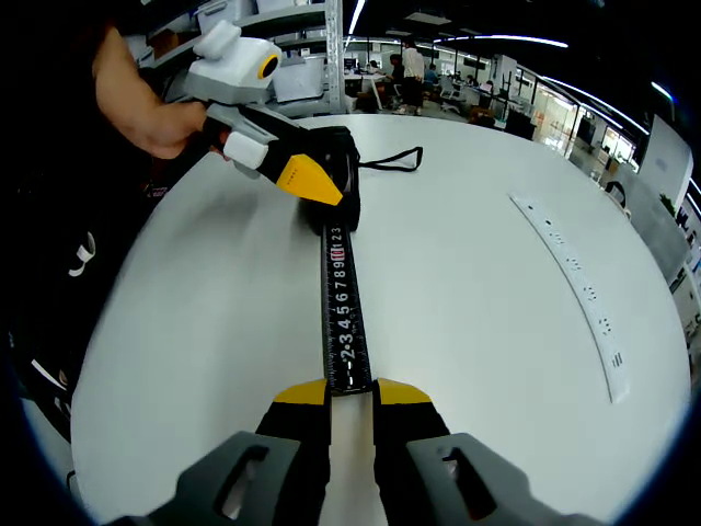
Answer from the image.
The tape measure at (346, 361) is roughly 2.4 centimetres across.
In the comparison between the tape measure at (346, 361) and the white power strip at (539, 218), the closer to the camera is the tape measure.
